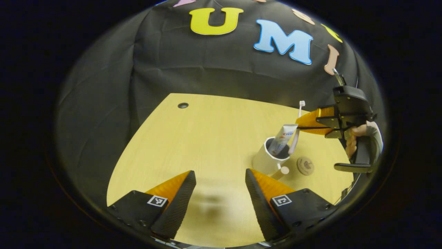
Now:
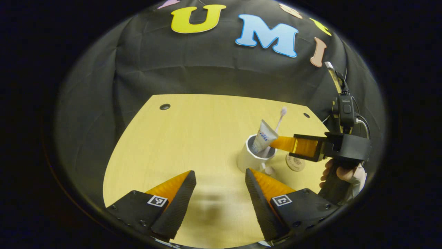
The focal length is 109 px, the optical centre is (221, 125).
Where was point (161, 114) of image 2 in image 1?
[178, 112]
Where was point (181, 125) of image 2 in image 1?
[199, 124]
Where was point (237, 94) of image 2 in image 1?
[253, 98]
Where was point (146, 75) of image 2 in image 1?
[164, 73]
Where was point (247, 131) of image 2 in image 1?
[263, 134]
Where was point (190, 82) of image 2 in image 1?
[209, 84]
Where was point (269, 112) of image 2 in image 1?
[284, 118]
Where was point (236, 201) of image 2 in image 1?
[248, 201]
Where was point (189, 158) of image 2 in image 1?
[205, 158]
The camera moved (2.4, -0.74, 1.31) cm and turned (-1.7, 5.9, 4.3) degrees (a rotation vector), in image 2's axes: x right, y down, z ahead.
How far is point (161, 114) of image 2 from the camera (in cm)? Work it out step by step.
Same point in image 1: (178, 112)
Lens distortion: too large to triangulate
Depth ~ 47.2 cm
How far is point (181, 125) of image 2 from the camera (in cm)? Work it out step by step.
Same point in image 1: (199, 124)
Lens distortion: small
Corrected for the turn = (199, 124) rotated by (1.7, -5.9, -4.3) degrees = (187, 123)
Parallax in x = 187 - 181 = 6 px, too small to triangulate
Depth ~ 42.6 cm
